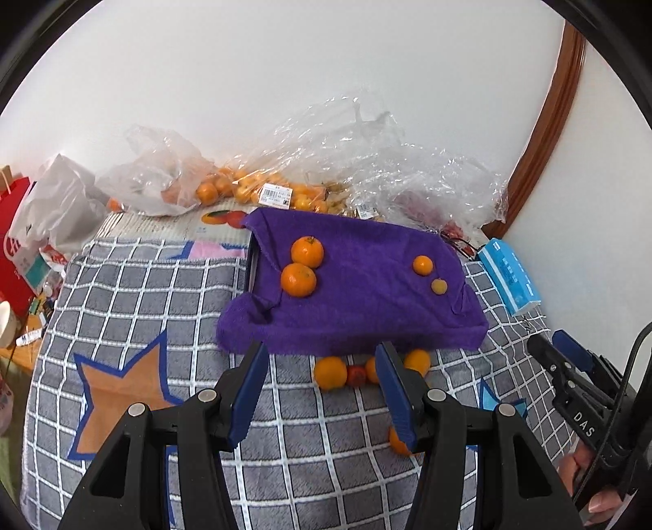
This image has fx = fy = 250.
Operator: What distance is the point at x=370, y=183 from the camera at? Round it. Reply in plain English.
Robot: In this image, the depth of the point at x=370, y=183 is roughly 0.40 m.
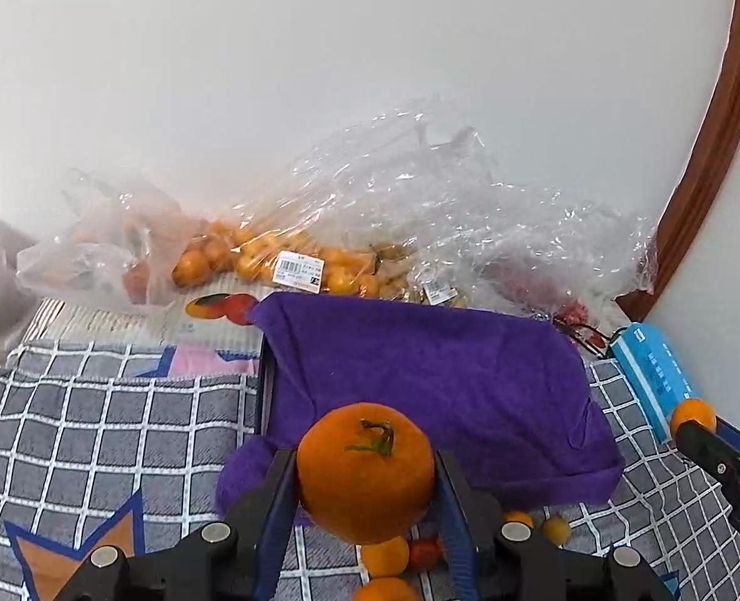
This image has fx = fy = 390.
Operator: What distance is the point at x=103, y=473 from the camera at? Round it. Reply in plain English.
Robot: In this image, the depth of the point at x=103, y=473 is roughly 0.22 m.
